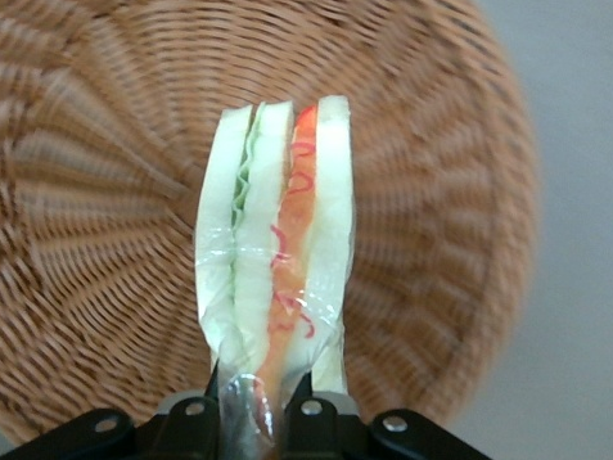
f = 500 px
Input: camera to the surface at [503, 391] distance pls
Output: 29.3 cm
Input: How far is the surface at [332, 387] from me, looking through this camera?
Output: 14.1 cm
Input: How far are the sandwich at [276, 243] and the surface at [503, 391] from each other?
Output: 21.4 cm
Input: What's the distance from my viewpoint to the sandwich at [276, 243]?
Output: 14.2 cm
